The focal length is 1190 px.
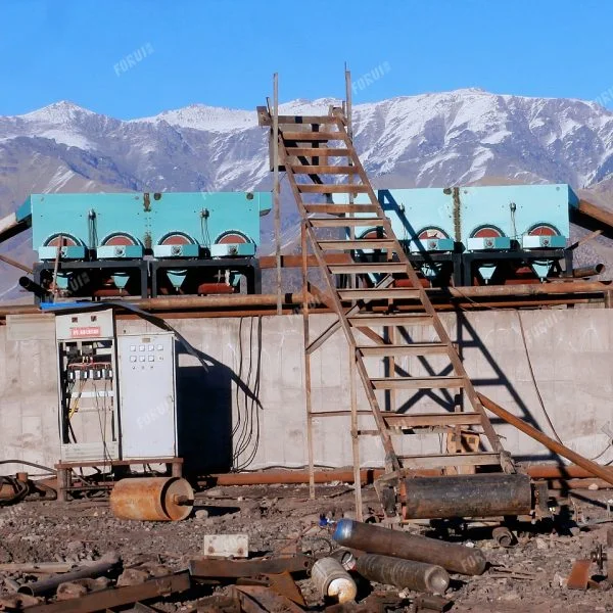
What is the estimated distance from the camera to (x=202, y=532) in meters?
12.9

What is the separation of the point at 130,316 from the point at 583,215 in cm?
802

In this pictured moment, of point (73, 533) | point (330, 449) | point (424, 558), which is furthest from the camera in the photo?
point (330, 449)

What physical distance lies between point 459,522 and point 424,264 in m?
7.08

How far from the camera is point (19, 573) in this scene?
419 inches

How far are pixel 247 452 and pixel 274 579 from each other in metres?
6.61

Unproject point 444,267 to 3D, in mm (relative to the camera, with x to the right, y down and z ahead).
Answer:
(2246, -638, 19328)

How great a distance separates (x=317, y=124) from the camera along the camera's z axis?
1758 cm

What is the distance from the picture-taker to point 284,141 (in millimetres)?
17641

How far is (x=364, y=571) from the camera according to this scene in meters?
10.3

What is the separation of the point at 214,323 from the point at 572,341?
4.96m

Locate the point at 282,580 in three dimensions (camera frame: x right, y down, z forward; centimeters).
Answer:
(-20, 226, 981)

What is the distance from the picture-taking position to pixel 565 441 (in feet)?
53.3

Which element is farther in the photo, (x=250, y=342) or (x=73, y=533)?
(x=250, y=342)

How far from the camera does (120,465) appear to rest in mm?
15586

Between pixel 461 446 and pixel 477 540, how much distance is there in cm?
279

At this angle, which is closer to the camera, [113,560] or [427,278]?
[113,560]

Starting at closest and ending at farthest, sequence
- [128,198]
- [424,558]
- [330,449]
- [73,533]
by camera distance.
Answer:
[424,558], [73,533], [330,449], [128,198]

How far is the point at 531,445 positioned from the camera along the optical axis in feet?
53.4

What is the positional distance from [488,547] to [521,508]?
2.08 feet

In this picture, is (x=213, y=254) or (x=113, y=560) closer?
(x=113, y=560)

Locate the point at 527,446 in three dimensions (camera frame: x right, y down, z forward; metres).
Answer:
(3.02, 1.92, 16.27)

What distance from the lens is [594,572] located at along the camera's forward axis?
33.7 feet
